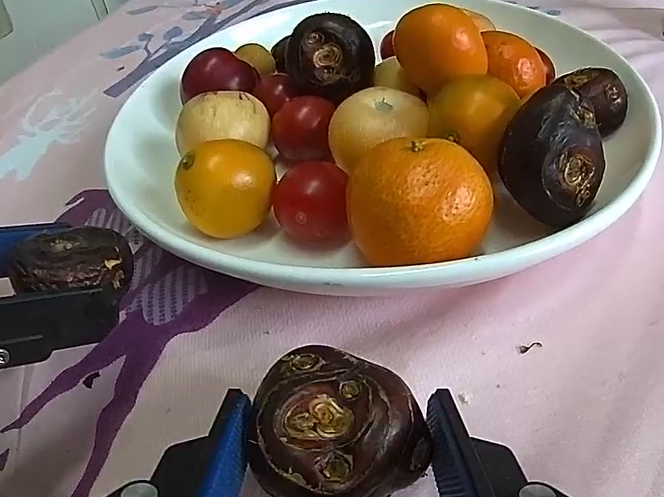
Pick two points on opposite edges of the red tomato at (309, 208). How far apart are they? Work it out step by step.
Real span ≈ 2.8 cm
Opposite edges: (309, 161), (310, 241)
Span in pixels = √((310 - 309)² + (241 - 161)²) = 80 px
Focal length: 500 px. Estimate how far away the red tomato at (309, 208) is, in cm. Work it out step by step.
Depth = focal length × real span / span in pixels = 500 × 2.8 / 80 = 17.5 cm
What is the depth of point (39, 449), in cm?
14.5
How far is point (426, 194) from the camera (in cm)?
13.7
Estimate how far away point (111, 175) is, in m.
0.182
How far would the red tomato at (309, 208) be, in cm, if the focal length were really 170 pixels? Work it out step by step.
Depth = focal length × real span / span in pixels = 170 × 2.8 / 80 = 5.9 cm
